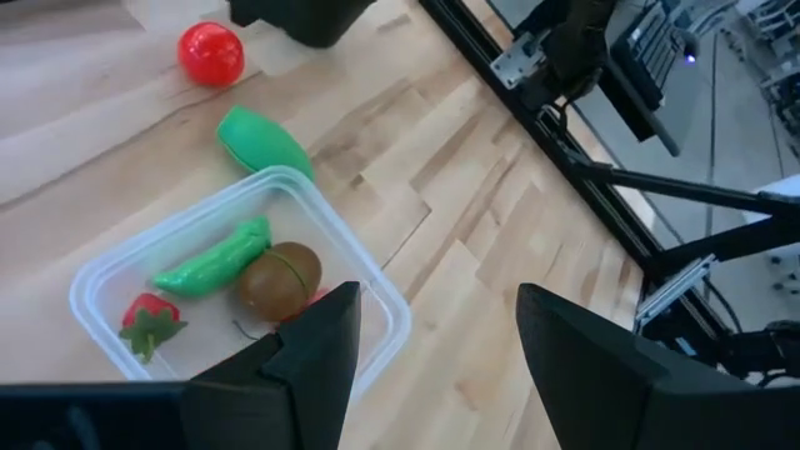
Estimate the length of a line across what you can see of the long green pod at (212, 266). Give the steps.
Actual size ≈ 8.3 cm
Edge pixels: (170, 293), (270, 231)
Apparent size = sqrt((270 - 170)^2 + (293 - 231)^2) = 118 px
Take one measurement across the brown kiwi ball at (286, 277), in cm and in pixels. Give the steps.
Actual size ≈ 6.5 cm
Edge pixels: (249, 310), (315, 253)
Apparent size = sqrt((315 - 249)^2 + (310 - 253)^2) = 87 px
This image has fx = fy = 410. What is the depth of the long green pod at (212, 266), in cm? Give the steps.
Distance from the camera = focal length * actual size / apparent size = 410 * 8.3 / 118 = 28.8 cm
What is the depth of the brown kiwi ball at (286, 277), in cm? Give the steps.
Distance from the camera = focal length * actual size / apparent size = 410 * 6.5 / 87 = 30.6 cm
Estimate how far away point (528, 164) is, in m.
0.62
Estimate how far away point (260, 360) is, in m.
0.06
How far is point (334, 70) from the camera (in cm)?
47.1
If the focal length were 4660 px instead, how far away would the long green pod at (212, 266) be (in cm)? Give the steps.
Distance from the camera = focal length * actual size / apparent size = 4660 * 8.3 / 118 = 327.8 cm
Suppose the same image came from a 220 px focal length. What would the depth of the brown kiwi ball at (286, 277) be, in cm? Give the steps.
Distance from the camera = focal length * actual size / apparent size = 220 * 6.5 / 87 = 16.4 cm
